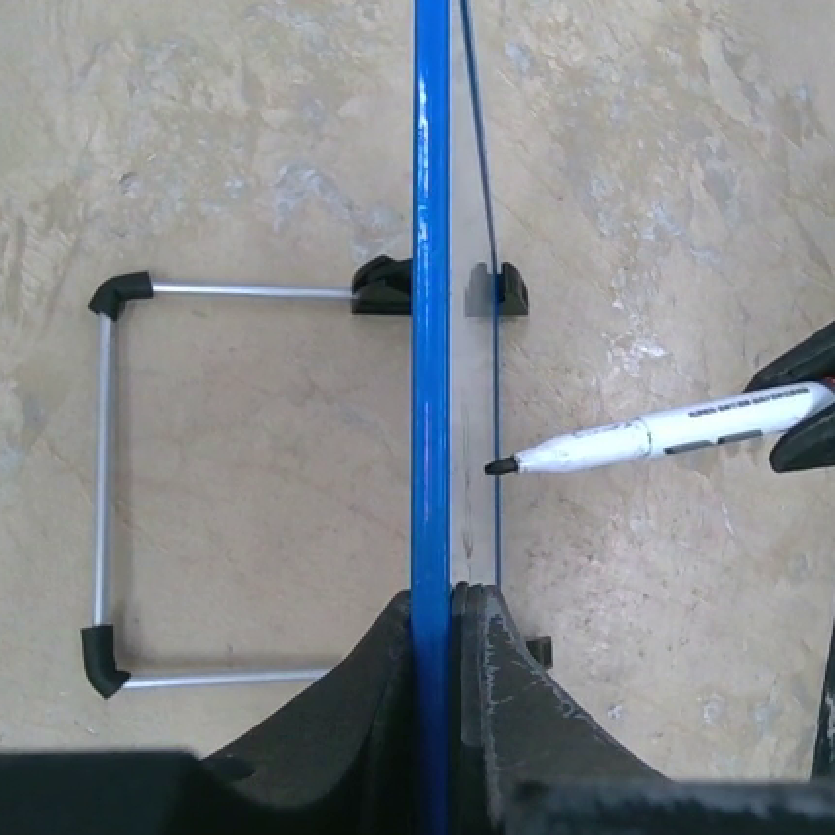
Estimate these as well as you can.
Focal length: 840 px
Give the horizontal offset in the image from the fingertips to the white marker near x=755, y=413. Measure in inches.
Right by 2.6 in

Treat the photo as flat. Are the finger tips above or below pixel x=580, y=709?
Above

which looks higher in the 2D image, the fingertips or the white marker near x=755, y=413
The white marker near x=755, y=413

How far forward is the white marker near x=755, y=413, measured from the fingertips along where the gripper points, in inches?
2.1 in

